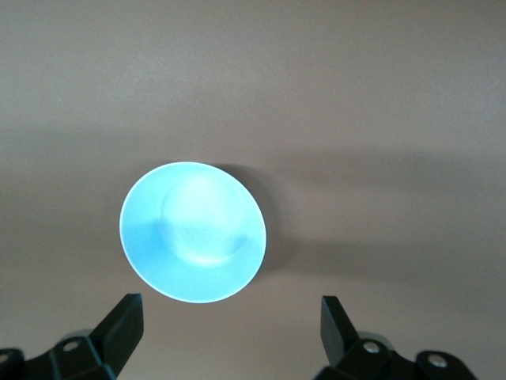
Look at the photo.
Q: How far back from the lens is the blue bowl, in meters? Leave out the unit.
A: 0.285
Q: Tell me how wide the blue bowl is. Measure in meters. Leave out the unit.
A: 0.117
